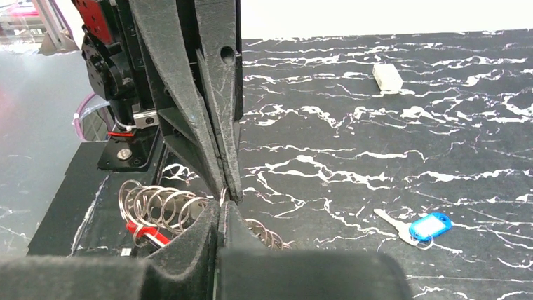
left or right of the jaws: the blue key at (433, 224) Right, I think.
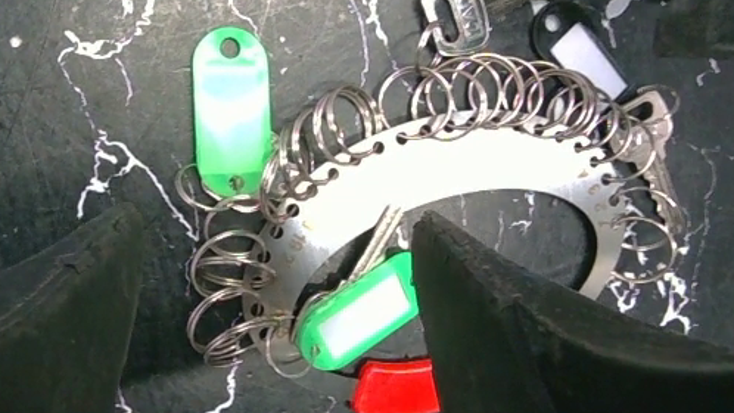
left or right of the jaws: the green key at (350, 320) Right, I think.
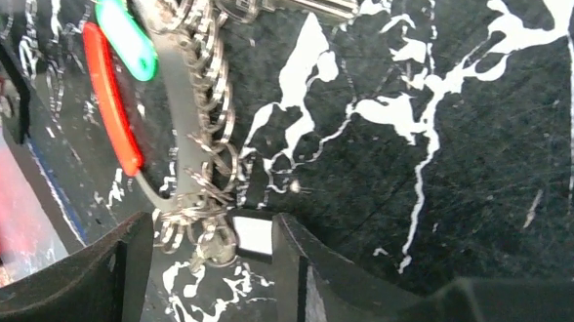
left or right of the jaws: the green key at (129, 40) Left, I think.
